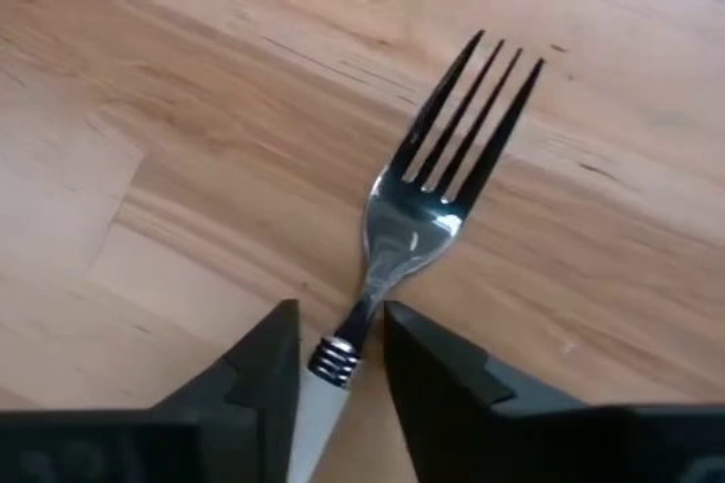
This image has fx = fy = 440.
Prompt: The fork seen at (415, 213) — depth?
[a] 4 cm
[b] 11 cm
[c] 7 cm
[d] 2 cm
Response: b

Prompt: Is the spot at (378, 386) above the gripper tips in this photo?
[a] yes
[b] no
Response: b

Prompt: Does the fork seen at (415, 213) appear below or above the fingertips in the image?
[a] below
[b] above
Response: b

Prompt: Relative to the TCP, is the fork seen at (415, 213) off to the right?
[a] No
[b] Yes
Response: b

